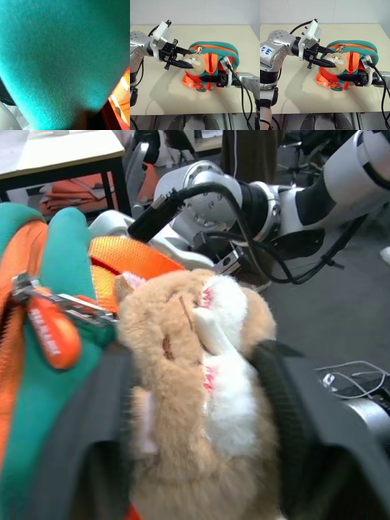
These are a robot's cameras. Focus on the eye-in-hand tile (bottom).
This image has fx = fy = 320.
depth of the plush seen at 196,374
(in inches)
roughly 3 inches

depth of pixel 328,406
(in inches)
roughly 3 inches

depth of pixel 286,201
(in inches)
roughly 14 inches

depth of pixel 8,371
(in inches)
roughly 3 inches

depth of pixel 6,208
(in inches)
roughly 5 inches

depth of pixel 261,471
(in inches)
roughly 3 inches

